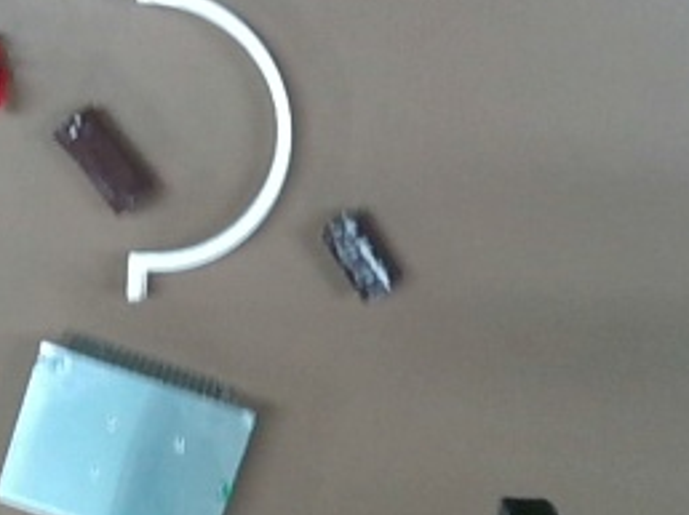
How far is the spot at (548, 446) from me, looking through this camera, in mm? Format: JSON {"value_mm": 656}
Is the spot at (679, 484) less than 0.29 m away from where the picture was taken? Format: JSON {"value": false}
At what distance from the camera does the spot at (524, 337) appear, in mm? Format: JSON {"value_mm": 641}
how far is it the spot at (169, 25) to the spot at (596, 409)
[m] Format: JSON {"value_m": 0.346}
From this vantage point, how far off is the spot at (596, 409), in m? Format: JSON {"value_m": 0.653}
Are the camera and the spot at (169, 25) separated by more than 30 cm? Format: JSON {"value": true}
